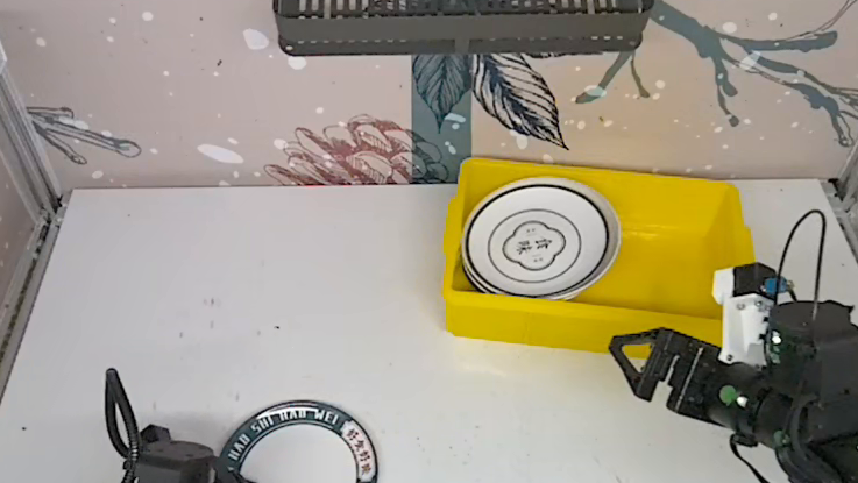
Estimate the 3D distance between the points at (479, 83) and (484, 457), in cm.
51.3
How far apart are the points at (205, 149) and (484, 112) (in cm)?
41.2
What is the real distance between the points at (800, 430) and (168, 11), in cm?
87.0
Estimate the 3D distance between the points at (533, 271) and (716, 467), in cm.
31.3
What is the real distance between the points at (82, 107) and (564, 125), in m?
0.686
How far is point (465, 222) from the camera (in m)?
1.113
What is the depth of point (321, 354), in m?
1.062
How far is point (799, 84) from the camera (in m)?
1.167
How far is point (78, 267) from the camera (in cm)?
118.3
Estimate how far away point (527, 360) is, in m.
1.060
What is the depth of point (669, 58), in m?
1.137
